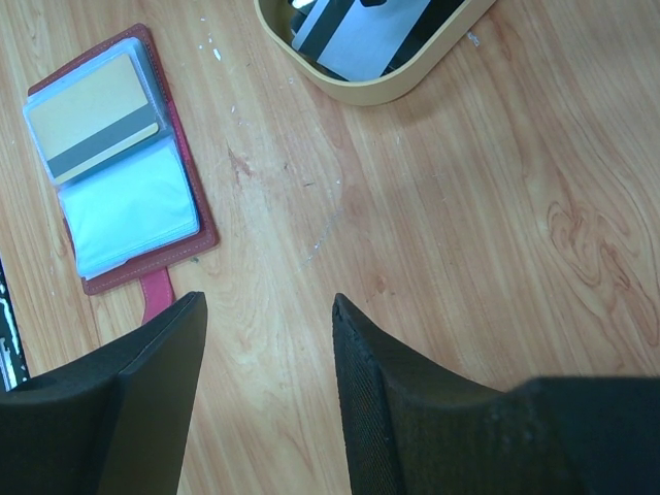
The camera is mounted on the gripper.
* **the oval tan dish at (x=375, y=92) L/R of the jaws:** Right.
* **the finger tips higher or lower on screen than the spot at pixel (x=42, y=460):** Higher.
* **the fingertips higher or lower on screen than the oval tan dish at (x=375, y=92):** Lower.
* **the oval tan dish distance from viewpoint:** 22.3 centimetres.
